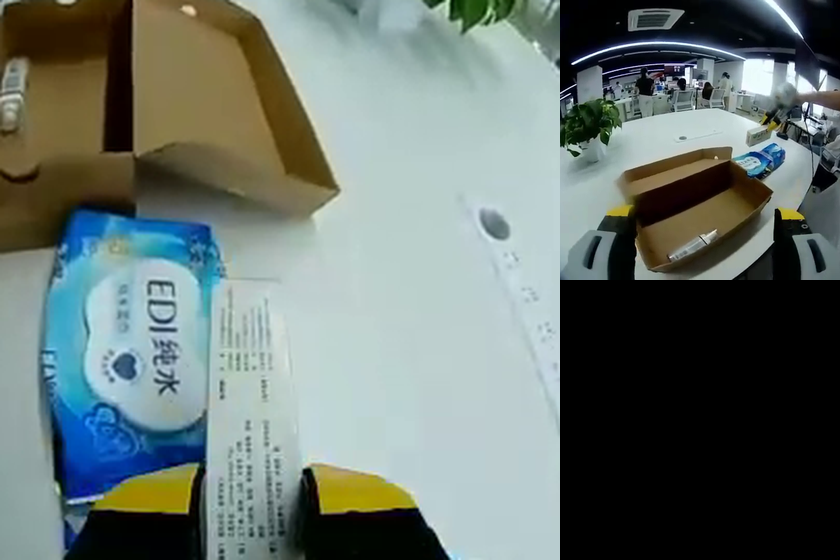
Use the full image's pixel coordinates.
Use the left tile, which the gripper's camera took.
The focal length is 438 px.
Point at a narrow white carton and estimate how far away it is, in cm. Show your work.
Location: (253, 438)
Edges: (206, 446), (300, 444)
Size in pixels = √((300 − 206)² + (446 − 444)²) = 94 px
Real size ≈ 2.7 cm
Distance from the camera = focal length × real size ÷ size in pixels = 438 × 2.7 ÷ 94 = 12.6 cm
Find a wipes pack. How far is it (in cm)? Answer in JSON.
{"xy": [125, 347], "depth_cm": 24.0}
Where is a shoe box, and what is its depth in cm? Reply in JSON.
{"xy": [108, 98], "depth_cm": 41.3}
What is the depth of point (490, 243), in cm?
39.8
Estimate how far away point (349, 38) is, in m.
0.586
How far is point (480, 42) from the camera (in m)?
0.717
